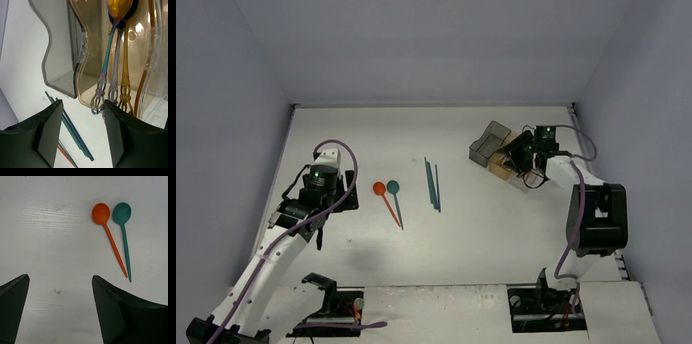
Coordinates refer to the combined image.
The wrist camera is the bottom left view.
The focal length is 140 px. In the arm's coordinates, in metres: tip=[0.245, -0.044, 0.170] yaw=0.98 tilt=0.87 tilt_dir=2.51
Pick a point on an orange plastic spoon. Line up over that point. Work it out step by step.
Orange plastic spoon: pixel (100, 213)
Where the gripper would land: (60, 268)
Offset right in the image ≈ 0.086 m
Offset up in the image ≈ 0.118 m
Image right, in the arm's axes = (cos(yaw), sin(yaw)) = (cos(0.98), sin(0.98)) = (0.557, 0.830)
Image up, in the arm's axes = (-sin(yaw), cos(yaw)) = (-0.830, 0.557)
Move = offset right × image right + offset up × image up = 0.086 × (0.557, 0.830) + 0.118 × (-0.830, 0.557) = (-0.050, 0.137) m
Target = tip + move = (0.245, -0.044) + (-0.050, 0.137) = (0.195, 0.093) m
Distance to move = √((-0.050)² + 0.137²) = 0.146 m
Lined up to begin with (within 0.02 m)? 0.146 ≥ 0.02, so no
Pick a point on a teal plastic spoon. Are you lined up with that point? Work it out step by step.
Teal plastic spoon: pixel (122, 212)
Where the gripper would land: (60, 268)
Offset right in the image ≈ 0.131 m
Offset up in the image ≈ 0.120 m
Image right, in the arm's axes = (cos(yaw), sin(yaw)) = (cos(0.98), sin(0.98)) = (0.557, 0.830)
Image up, in the arm's axes = (-sin(yaw), cos(yaw)) = (-0.830, 0.557)
Move = offset right × image right + offset up × image up = 0.131 × (0.557, 0.830) + 0.120 × (-0.830, 0.557) = (-0.027, 0.176) m
Target = tip + move = (0.245, -0.044) + (-0.027, 0.176) = (0.218, 0.132) m
Distance to move = √((-0.027)² + 0.176²) = 0.178 m
Lined up (within 0.02 m)? 0.178 ≥ 0.02, so no
